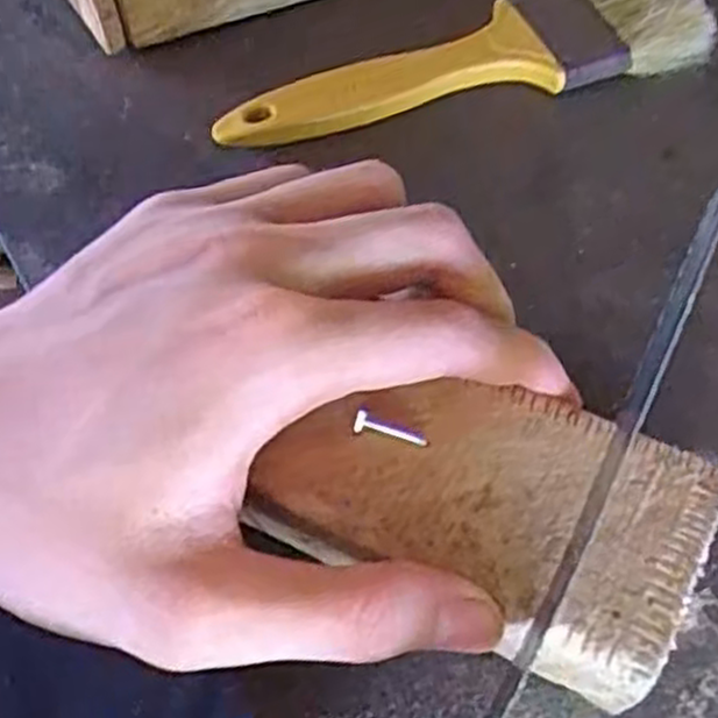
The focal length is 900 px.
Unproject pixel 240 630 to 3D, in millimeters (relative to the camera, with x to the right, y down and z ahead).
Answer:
(-23, 52, 174)

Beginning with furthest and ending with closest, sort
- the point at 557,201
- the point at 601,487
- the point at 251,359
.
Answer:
the point at 557,201 → the point at 601,487 → the point at 251,359

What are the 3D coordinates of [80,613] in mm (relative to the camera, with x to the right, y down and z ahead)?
(-54, 50, 180)

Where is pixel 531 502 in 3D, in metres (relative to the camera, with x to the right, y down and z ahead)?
(0.038, 0.032, 0.200)

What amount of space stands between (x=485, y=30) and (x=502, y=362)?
155mm

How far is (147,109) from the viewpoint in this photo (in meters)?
0.296

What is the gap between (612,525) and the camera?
19.7 cm

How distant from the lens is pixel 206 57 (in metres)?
0.314

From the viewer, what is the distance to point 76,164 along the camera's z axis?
0.286 meters

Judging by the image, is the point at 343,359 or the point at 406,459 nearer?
the point at 343,359

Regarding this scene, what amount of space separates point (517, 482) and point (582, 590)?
27 millimetres

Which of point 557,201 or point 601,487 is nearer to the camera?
point 601,487

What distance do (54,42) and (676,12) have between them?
217mm

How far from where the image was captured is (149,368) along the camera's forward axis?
17.6 cm

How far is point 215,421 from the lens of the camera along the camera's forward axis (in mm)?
174

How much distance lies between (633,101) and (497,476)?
6.58 inches

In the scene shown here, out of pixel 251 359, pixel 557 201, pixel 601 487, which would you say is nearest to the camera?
pixel 251 359

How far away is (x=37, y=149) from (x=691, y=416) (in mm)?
215

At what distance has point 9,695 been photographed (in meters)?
0.349

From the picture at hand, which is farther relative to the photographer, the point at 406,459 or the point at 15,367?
the point at 406,459

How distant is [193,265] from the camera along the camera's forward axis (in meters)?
0.190

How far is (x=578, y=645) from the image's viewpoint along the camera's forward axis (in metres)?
0.185

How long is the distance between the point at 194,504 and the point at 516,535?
2.72 inches
